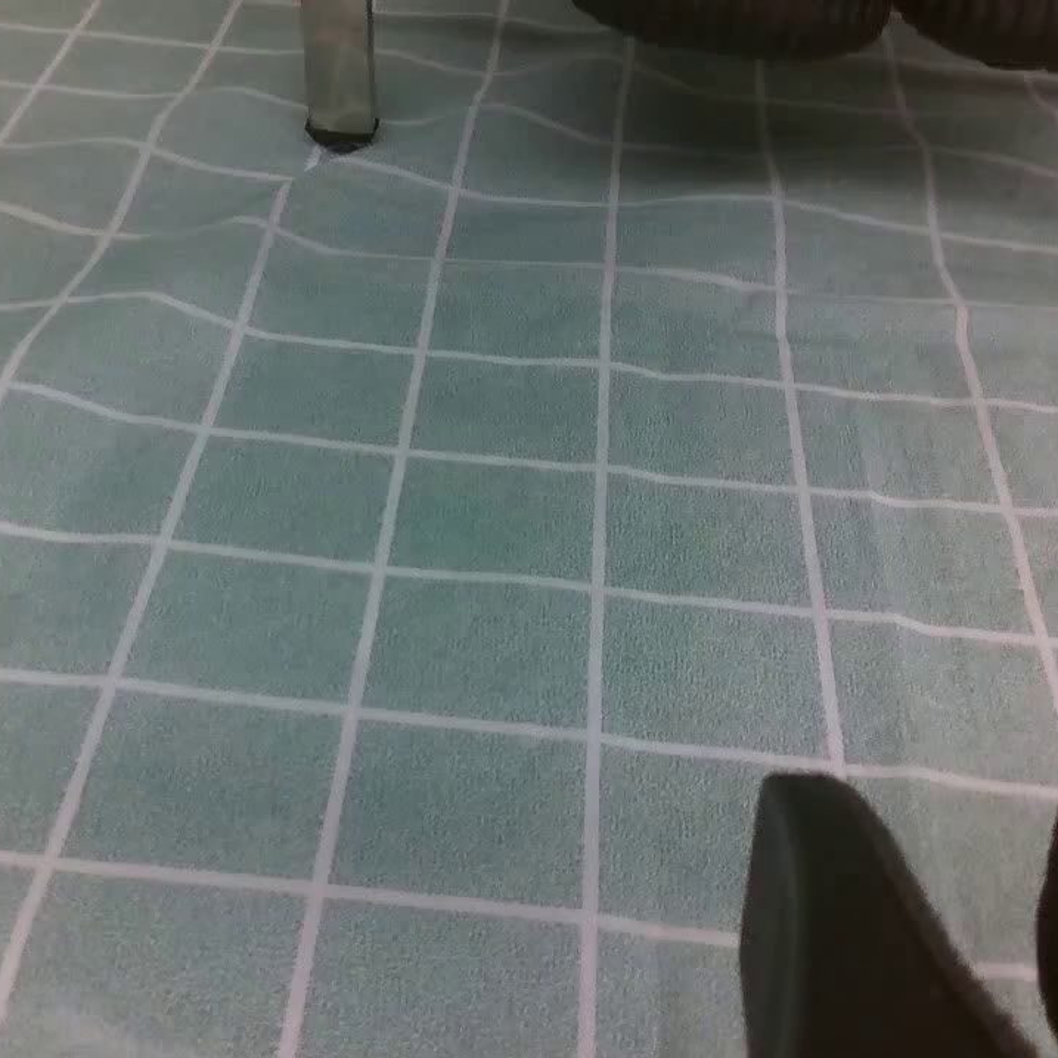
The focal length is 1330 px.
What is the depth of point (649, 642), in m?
0.28
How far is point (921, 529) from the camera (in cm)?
30.8
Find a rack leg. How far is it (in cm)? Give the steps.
Position in the image: (341, 73)
Endpoints: (303, 77), (374, 74)
Apparent size = √((374 - 303)² + (77 - 74)²) = 71 px
Physical size ≈ 2.1 cm
Depth = focal length × physical size / apparent size = 1330 × 2.1 / 71 = 39.3 cm
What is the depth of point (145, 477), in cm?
30.7
